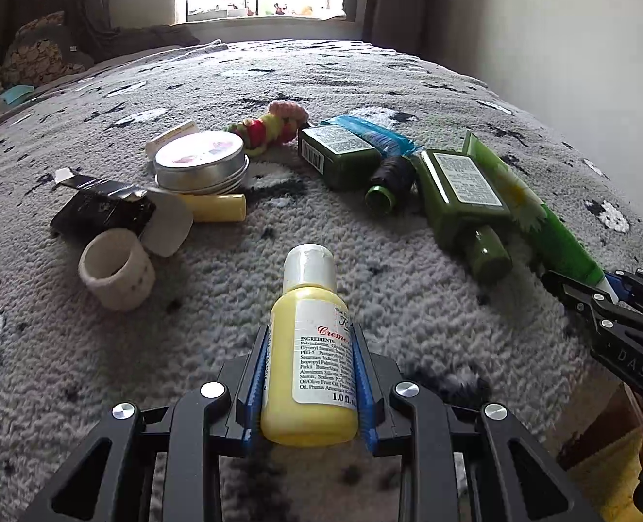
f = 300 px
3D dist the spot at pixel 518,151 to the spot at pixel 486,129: 2.4 in
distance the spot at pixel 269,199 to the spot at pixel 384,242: 3.1 in
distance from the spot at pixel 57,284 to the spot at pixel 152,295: 2.8 in
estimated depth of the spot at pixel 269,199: 7.5 in
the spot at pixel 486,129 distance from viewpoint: 14.1 in
